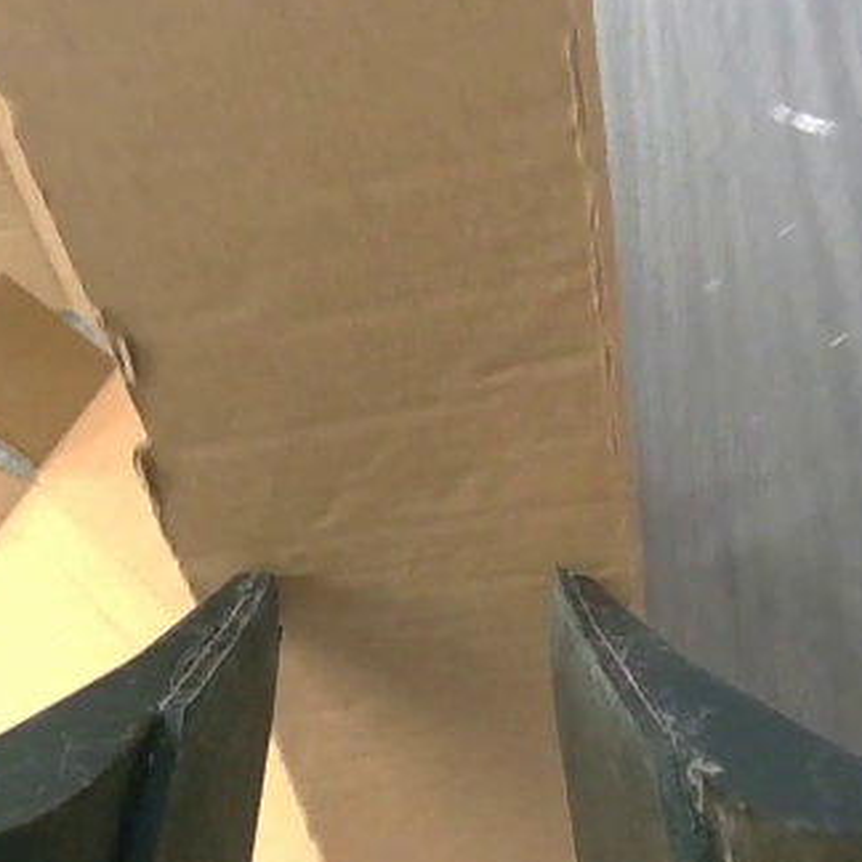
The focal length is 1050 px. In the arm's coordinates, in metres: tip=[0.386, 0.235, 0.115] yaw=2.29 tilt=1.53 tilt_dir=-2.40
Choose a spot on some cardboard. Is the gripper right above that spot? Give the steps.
Cardboard: pixel (323, 182)
Where the gripper would land: (404, 592)
Gap right in the picture ≈ 0.019 m (measured in the arm's xy plane; from this camera angle, the point appears left of the landing spot)
Gap up in the picture ≈ 0.020 m
Picture right, in the arm's axes = (cos(yaw), sin(yaw)) = (cos(2.29), sin(2.29)) = (-0.659, 0.752)
Picture up, in the arm's axes = (-sin(yaw), cos(yaw)) = (-0.752, -0.659)
Move = gap right × picture right + gap up × picture up = 0.019 × (-0.659, 0.752) + 0.020 × (-0.752, -0.659) = (-0.028, 0.001) m
Target = tip + move = (0.386, 0.235) + (-0.028, 0.001) = (0.358, 0.236) m
Length of the move = √((-0.028)² + 0.001²) = 0.028 m
Lined up (within 0.02 m)? 0.028 ≥ 0.02, so no
